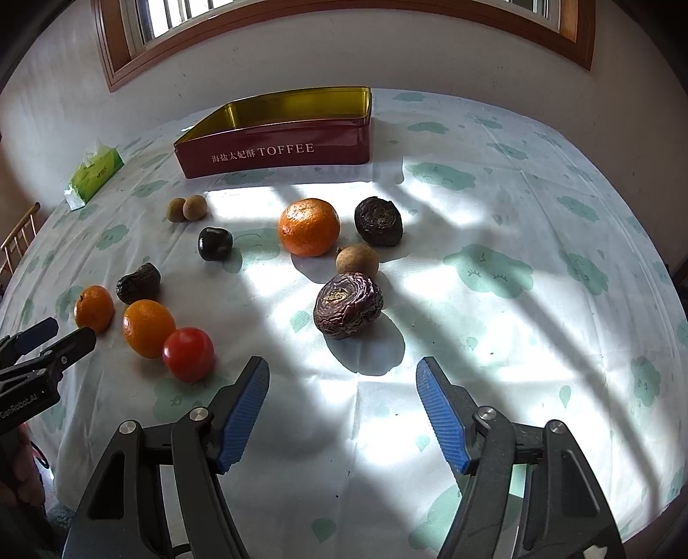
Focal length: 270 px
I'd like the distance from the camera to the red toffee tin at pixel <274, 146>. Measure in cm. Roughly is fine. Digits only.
24
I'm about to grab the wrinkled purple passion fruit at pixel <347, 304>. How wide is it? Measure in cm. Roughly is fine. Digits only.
4
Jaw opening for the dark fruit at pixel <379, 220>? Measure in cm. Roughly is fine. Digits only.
3
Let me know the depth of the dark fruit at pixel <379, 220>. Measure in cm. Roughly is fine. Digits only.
17
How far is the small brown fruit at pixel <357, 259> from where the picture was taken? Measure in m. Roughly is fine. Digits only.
0.15
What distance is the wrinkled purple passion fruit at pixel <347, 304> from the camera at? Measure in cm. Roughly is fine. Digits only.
13
